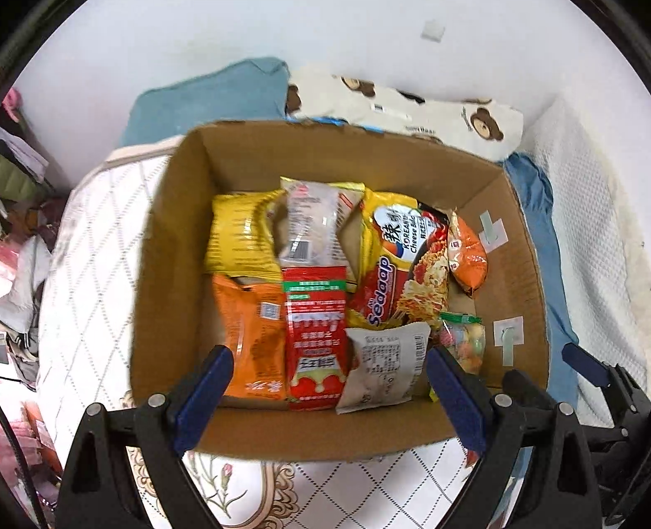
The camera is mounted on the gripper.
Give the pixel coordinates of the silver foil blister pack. No silver foil blister pack in view.
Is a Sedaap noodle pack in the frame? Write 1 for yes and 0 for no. 1
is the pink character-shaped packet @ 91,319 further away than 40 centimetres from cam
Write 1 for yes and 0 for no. Can't see any pink character-shaped packet.
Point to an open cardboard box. 169,283
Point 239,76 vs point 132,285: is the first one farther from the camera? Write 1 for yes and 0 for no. 1
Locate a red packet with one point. 314,338
